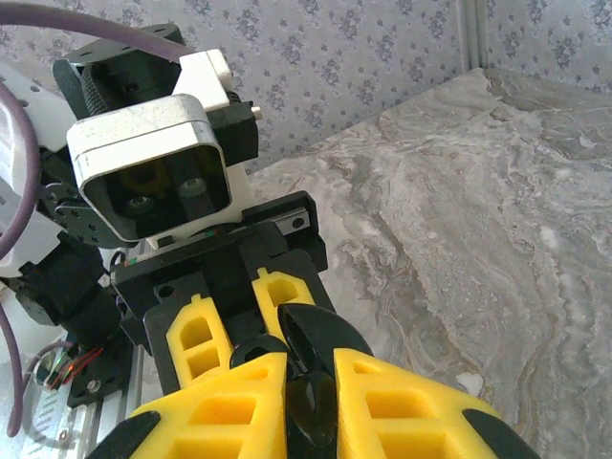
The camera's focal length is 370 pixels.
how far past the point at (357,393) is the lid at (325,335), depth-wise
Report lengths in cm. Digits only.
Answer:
3.9
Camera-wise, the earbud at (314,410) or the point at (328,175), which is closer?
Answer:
earbud at (314,410)
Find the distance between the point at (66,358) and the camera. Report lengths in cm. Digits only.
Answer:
45.3
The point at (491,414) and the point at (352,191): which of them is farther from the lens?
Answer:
point at (352,191)
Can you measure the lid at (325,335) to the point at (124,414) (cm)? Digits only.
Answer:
37.2
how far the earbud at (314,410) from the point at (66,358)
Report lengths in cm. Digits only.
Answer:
48.0
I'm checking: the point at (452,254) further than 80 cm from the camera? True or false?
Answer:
false
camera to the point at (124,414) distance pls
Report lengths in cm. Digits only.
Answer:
38.3
